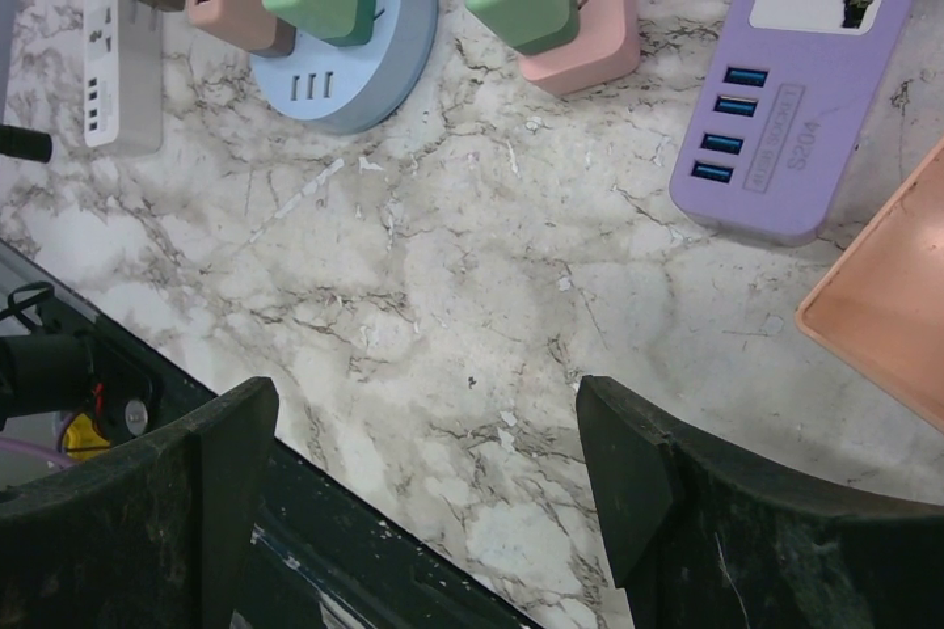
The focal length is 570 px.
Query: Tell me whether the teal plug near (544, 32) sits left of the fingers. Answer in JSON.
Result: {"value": false}
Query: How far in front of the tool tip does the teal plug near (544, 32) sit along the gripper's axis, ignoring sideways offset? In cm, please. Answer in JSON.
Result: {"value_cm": 13.0}
